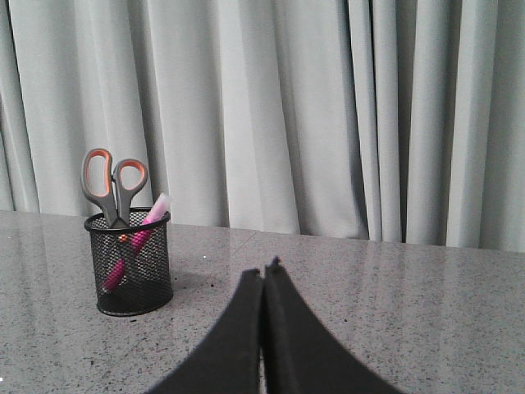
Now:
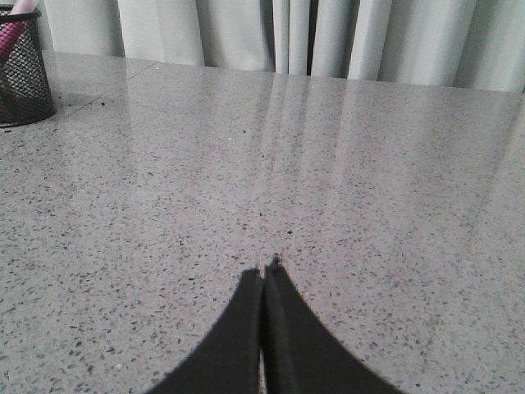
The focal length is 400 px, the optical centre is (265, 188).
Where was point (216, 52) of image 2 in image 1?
[311, 219]
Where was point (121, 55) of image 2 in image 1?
[227, 225]
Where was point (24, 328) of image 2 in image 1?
out of view
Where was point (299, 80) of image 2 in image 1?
[394, 248]
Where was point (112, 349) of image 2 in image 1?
out of view
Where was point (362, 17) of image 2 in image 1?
[454, 188]
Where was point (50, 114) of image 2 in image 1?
[168, 299]
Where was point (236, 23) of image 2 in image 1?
[329, 195]
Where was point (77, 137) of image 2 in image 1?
[191, 328]
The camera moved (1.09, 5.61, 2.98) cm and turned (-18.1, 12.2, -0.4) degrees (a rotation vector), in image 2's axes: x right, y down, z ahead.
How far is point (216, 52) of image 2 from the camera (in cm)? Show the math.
In image 1: (311, 219)
Lens distortion: small
Corrected for the turn = (311, 219) rotated by (18.1, -12.2, 0.4) degrees = (225, 90)
Parallax in y = 90 - 52 = 38 px
Pixels from centre = 90 - 188 = -98 px
Depth = (focal length * move down - pixels from centre * move ahead) / parallax = (400 * 5.61 - (-98) * 2.98) / 38 = (2244 - (-292.04)) / 38 = 2536.04 / 38 = 66.7 cm
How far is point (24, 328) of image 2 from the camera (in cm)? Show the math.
In image 1: out of view, so can't triangulate
Depth by eye ≈ 18.3 cm
